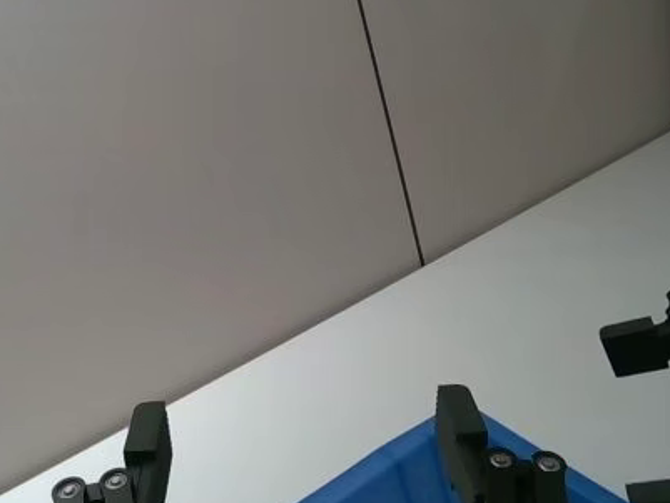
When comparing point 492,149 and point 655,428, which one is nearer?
point 655,428

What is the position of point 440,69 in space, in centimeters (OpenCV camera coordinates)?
(10.2, -17.8, 64.3)

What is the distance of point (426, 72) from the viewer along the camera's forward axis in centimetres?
63.5

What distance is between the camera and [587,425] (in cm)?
43.3

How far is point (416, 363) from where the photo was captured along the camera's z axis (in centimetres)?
53.3

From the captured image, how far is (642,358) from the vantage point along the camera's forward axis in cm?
25.0

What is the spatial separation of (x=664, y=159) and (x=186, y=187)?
0.545 m

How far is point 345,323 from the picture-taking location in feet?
2.010

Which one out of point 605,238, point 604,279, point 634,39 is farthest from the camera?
point 634,39

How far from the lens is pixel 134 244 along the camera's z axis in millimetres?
517

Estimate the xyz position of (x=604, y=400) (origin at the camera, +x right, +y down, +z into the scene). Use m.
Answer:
(0.171, 0.094, 0.450)

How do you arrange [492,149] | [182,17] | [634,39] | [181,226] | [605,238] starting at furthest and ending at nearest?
[634,39] → [492,149] → [605,238] → [181,226] → [182,17]

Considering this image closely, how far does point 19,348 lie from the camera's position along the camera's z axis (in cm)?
48.4

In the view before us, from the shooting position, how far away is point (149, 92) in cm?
49.7

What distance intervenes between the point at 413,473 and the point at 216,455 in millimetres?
190

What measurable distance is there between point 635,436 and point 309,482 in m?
0.199

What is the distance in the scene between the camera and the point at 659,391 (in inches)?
17.52

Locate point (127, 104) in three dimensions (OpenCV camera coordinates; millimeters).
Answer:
(-160, -113, 490)

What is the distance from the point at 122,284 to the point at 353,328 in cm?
20.7

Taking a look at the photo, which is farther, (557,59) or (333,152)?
(557,59)

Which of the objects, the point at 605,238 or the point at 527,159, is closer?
the point at 605,238

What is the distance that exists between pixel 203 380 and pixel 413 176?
27.9cm

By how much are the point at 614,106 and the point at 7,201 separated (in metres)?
0.658
